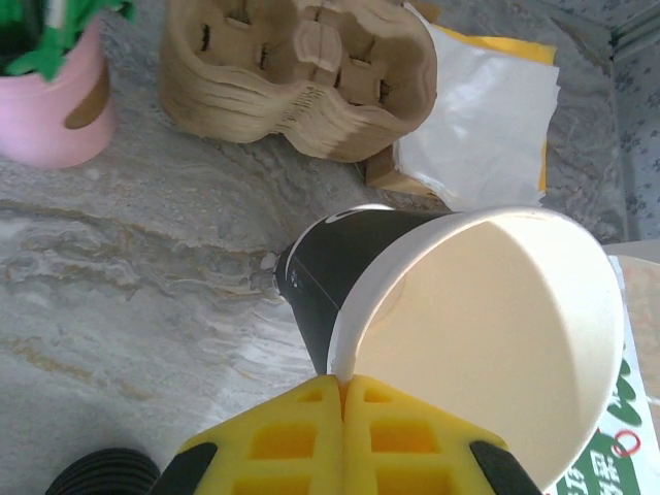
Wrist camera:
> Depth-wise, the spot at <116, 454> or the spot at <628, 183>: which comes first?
the spot at <116, 454>
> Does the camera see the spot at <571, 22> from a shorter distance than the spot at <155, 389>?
nope
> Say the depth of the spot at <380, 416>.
roughly 7 cm
